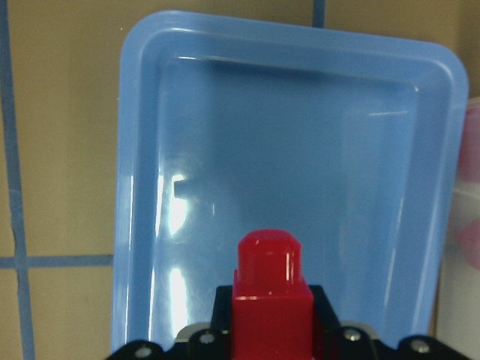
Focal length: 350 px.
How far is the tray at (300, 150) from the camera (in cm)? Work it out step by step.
True size: about 26.8 cm
Opposite edges: (117, 180), (451, 191)
Size in the image = sqrt((451 - 117)^2 + (191 - 180)^2) = 334 px
Depth = focal length * true size / size in the image = 350 * 26.8 / 334 = 28.1 cm
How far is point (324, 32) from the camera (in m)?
0.26
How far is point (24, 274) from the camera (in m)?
0.30
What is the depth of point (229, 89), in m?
0.29
